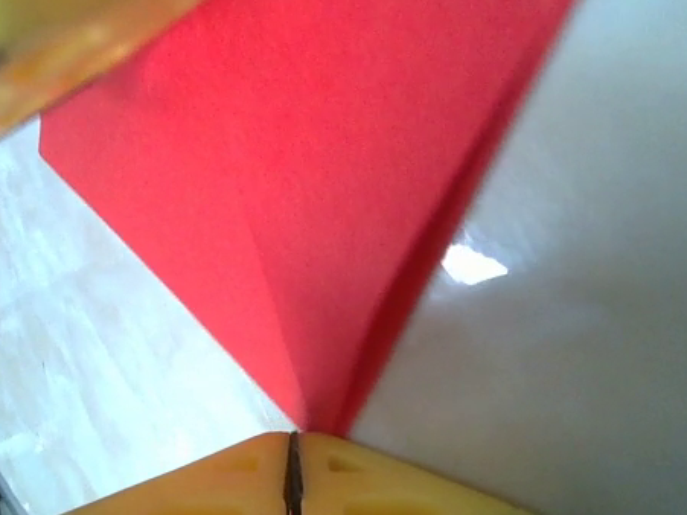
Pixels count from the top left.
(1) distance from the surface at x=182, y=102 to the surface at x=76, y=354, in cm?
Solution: 8.9 cm
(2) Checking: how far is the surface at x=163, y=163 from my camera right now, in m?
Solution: 0.100 m
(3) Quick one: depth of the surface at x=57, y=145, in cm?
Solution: 12.6 cm
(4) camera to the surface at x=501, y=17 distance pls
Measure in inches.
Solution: 2.2 in
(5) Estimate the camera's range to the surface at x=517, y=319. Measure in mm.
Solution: 64 mm
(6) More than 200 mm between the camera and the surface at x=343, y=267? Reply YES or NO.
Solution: NO
